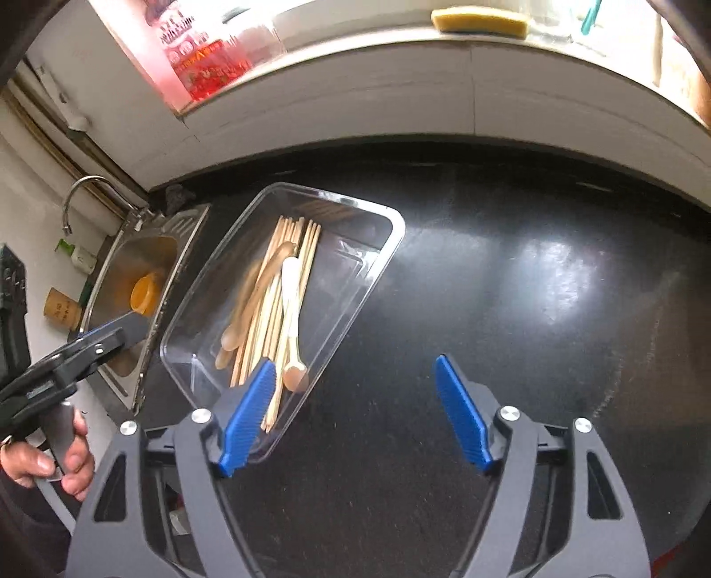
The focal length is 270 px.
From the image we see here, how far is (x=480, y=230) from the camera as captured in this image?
0.893 feet

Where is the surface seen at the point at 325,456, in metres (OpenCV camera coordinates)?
(-0.029, 0.154, 0.221)

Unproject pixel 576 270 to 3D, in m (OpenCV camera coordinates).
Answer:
(0.233, -0.023, 0.220)

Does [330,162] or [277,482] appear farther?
[330,162]

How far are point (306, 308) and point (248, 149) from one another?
30.8cm

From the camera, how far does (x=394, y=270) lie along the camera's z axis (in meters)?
0.28

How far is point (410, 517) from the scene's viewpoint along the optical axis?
0.578ft

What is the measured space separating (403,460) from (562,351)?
177 mm

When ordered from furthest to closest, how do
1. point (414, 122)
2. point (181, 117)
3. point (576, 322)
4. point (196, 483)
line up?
point (181, 117), point (414, 122), point (576, 322), point (196, 483)

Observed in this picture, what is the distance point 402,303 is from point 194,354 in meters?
0.27

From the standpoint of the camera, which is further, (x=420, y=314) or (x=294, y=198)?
(x=294, y=198)

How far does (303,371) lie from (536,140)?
15.18 inches

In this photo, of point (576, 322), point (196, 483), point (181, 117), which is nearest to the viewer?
point (196, 483)

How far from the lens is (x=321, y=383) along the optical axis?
9.98 inches

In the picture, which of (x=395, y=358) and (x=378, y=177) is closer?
(x=395, y=358)

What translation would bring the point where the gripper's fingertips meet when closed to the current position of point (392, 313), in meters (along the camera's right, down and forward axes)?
(0.033, -0.015, 0.134)

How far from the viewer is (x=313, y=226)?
33.0cm

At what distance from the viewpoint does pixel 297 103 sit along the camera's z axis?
299mm

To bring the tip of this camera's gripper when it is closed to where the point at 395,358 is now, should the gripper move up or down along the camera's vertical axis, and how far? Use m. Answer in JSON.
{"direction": "down", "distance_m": 0.024}

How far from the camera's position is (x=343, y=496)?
20.0 centimetres

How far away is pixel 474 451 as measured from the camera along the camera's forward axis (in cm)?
6.4

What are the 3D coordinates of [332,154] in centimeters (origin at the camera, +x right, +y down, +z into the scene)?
(-3.6, -20.2, 36.6)

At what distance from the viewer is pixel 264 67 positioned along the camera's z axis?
264mm

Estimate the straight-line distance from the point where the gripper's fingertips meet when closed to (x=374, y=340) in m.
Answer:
0.13

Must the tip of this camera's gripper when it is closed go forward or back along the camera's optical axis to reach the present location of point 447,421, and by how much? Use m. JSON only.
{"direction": "forward", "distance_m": 0.078}

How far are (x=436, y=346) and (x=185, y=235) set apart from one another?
1.507 feet

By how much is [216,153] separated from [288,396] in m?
0.44
